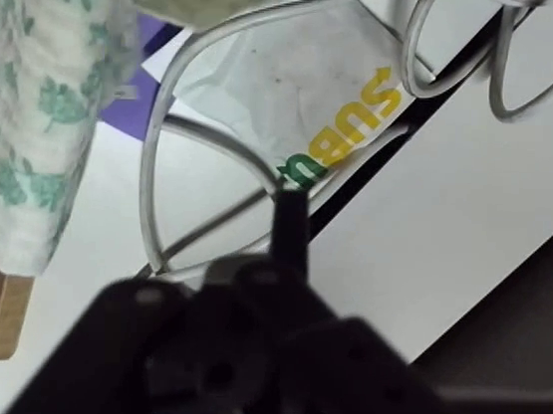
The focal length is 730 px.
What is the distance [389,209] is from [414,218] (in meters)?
0.025

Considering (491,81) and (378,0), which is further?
(491,81)

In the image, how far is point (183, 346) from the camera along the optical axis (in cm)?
11.4

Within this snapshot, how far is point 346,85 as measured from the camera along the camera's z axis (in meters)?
0.495

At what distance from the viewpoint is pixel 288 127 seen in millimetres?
509

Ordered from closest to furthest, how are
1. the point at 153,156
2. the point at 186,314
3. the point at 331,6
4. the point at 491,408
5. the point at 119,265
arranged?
the point at 491,408 < the point at 186,314 < the point at 331,6 < the point at 153,156 < the point at 119,265

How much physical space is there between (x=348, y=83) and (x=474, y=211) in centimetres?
17.1

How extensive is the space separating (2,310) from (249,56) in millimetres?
275

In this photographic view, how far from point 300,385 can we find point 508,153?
0.499 meters

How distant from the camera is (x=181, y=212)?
541 millimetres

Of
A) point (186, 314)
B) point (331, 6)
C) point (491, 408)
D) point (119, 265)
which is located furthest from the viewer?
point (119, 265)

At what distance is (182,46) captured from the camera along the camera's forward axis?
0.458 metres

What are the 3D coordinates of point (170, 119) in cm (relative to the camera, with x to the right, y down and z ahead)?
(-7.1, -5.9, 49.5)

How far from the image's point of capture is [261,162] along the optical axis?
1.714ft

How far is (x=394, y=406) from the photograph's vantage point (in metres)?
0.086

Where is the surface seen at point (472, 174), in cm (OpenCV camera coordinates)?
(15.5, -2.6, 56.7)

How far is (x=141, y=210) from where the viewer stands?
1.697ft

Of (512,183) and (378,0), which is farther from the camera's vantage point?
(512,183)

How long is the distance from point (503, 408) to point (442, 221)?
0.508 m

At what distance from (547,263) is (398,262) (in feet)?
0.454

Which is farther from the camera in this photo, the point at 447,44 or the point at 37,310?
the point at 37,310

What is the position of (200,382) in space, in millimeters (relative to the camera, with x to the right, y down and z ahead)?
(-12, 27, 117)

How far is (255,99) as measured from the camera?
0.494m
